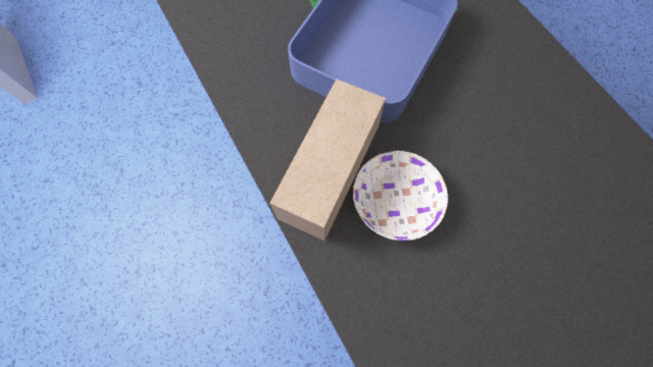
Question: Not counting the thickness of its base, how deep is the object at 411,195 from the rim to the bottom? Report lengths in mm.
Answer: 38 millimetres.

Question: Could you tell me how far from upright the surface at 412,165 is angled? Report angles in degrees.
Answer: 40 deg.

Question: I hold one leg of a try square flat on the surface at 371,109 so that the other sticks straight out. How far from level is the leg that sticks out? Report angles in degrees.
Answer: 89 deg.

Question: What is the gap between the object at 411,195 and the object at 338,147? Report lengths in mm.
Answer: 6 millimetres.

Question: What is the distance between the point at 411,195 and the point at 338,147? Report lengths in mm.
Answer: 174 millimetres.

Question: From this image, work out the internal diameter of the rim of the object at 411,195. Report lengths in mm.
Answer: 158 millimetres.

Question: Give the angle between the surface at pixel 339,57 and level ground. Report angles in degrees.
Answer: 0 deg.

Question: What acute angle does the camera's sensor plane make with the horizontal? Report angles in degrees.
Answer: 20 deg.

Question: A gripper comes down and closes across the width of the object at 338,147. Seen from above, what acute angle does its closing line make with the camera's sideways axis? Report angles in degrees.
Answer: 25 deg.

